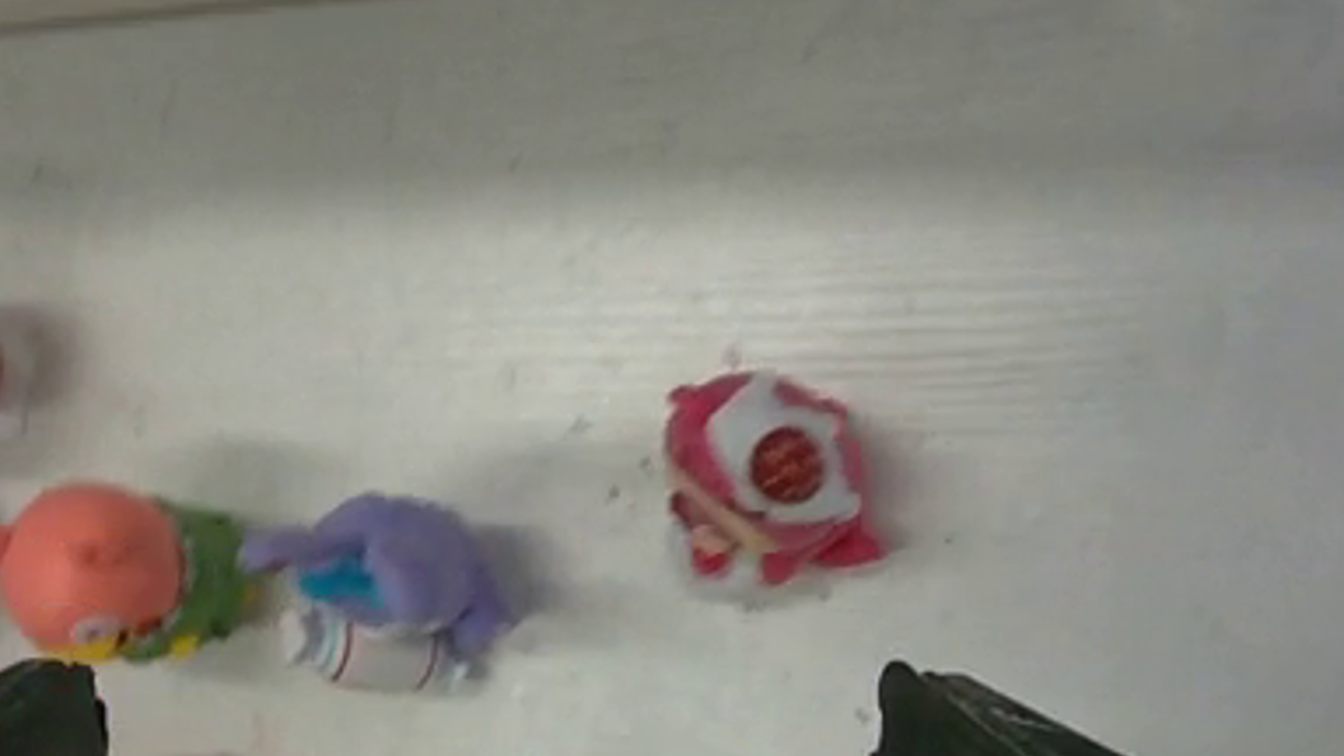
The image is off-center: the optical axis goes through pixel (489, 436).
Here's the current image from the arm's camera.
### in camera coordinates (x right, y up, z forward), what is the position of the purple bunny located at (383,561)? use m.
(-0.021, -0.024, 0.269)

